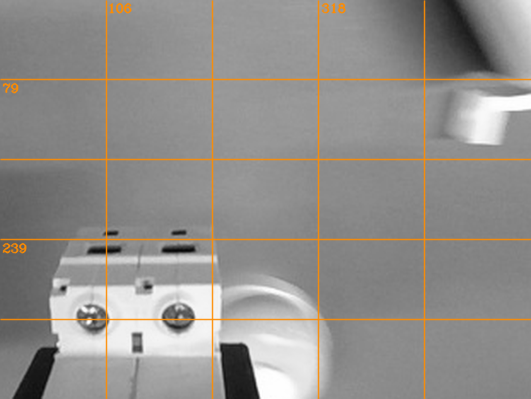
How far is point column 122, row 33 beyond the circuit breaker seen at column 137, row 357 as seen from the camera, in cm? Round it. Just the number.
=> 12
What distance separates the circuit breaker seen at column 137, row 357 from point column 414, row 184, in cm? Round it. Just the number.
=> 19
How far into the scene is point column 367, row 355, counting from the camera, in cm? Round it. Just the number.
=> 33
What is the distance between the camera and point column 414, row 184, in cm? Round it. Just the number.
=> 31
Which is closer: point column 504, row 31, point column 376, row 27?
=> point column 504, row 31
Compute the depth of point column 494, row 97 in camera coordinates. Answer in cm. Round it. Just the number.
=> 28
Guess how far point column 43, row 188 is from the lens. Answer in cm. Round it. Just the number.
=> 28
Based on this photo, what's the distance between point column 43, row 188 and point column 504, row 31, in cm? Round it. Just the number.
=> 19
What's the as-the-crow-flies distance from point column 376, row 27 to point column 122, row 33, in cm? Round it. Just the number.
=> 11
